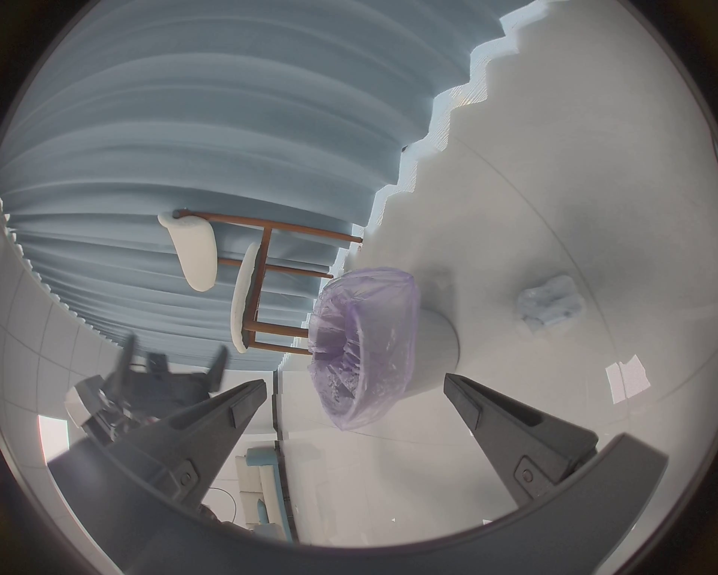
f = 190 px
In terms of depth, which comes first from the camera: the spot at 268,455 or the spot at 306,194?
the spot at 306,194
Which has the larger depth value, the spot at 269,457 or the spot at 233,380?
the spot at 233,380
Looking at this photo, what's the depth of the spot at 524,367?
~0.230 m
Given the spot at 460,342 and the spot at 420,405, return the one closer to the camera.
the spot at 460,342
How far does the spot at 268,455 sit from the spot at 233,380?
~1.376 m
